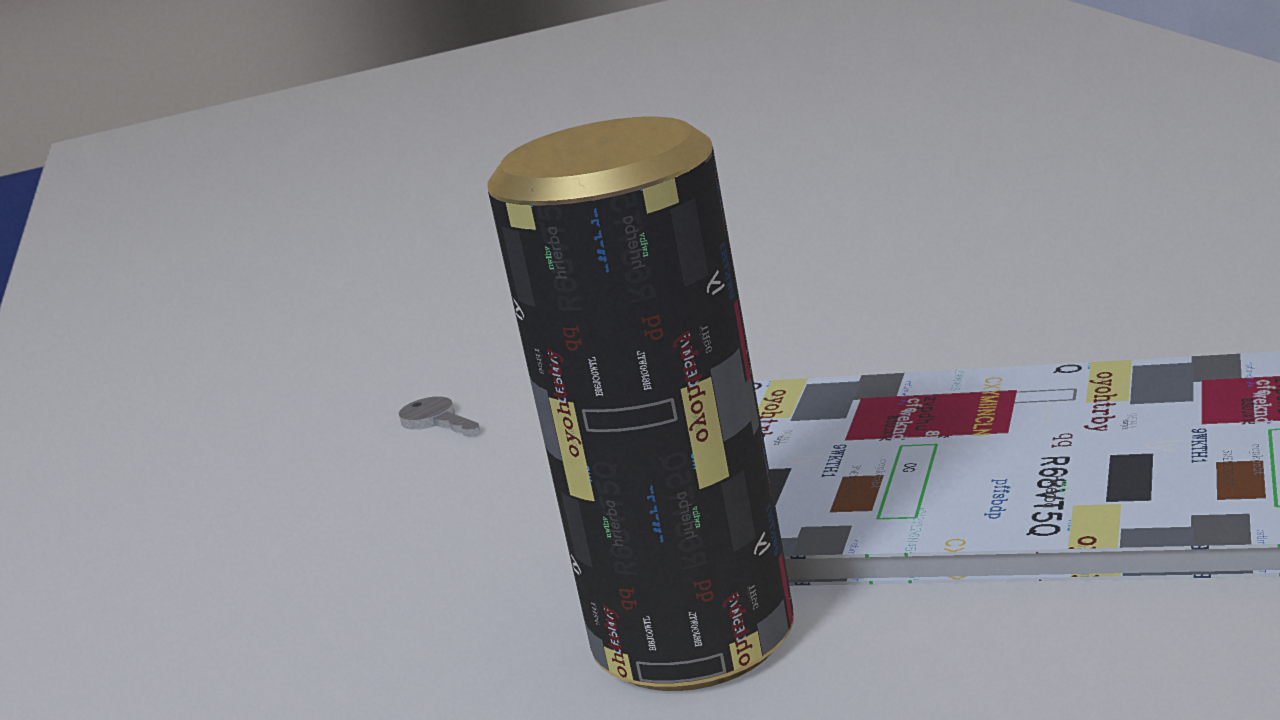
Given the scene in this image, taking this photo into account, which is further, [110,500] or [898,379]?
[110,500]

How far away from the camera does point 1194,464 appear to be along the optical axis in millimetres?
480

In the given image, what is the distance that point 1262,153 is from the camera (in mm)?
734

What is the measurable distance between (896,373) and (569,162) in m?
0.203

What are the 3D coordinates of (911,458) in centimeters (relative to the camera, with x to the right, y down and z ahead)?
(7.8, 2.8, 51.4)

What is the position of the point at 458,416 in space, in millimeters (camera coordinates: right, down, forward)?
(-63, 20, 622)

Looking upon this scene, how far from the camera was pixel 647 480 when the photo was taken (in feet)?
1.358

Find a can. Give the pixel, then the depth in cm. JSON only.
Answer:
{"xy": [646, 397], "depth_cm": 40.6}

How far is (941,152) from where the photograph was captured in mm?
818

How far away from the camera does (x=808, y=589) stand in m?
0.474

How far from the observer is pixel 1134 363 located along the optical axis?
546 millimetres

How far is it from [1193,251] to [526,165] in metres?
0.331

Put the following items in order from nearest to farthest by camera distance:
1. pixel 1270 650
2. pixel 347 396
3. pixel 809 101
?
pixel 1270 650, pixel 347 396, pixel 809 101

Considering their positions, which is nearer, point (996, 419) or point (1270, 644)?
point (1270, 644)

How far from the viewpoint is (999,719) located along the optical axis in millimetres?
405

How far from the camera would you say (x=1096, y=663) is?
41.8 cm

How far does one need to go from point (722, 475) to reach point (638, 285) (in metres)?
0.053

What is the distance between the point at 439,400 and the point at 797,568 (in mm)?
201
